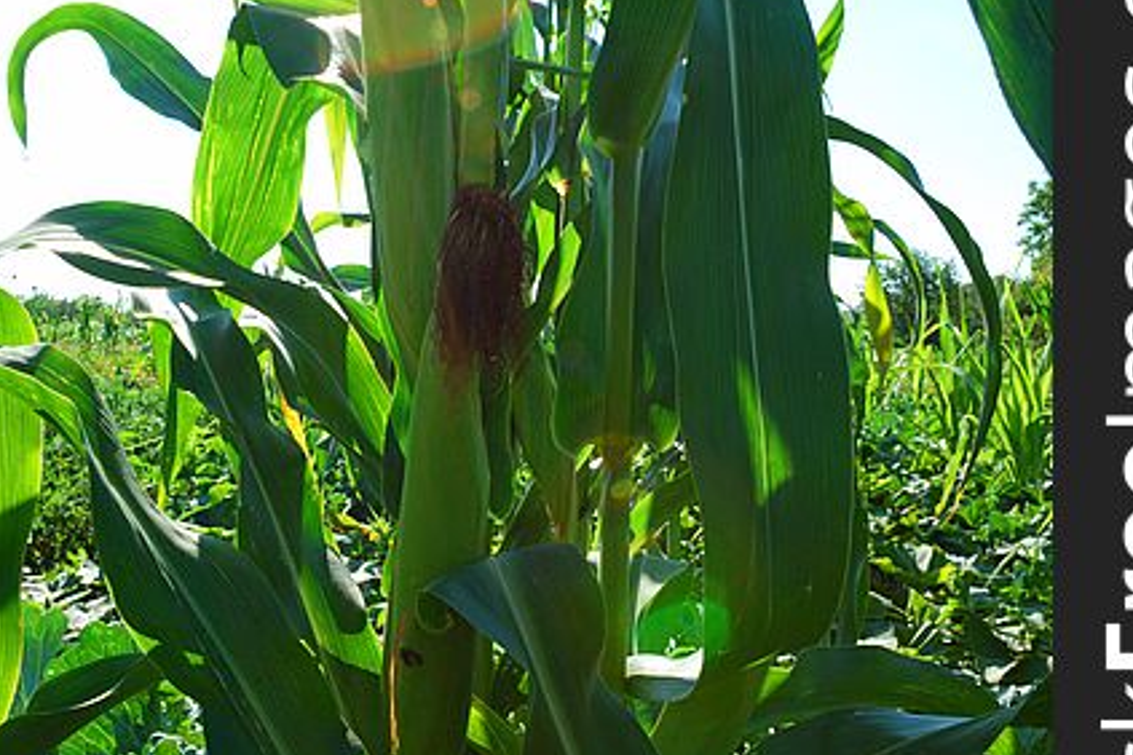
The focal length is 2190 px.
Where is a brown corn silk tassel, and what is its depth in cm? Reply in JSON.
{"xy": [480, 279], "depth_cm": 106.1}
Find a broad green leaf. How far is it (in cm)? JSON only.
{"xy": [759, 317], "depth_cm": 97.5}
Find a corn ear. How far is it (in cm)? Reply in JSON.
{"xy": [435, 646], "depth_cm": 107.5}
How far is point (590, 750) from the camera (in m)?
1.02
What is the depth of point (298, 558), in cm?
118.8
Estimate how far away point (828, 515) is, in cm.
96.3
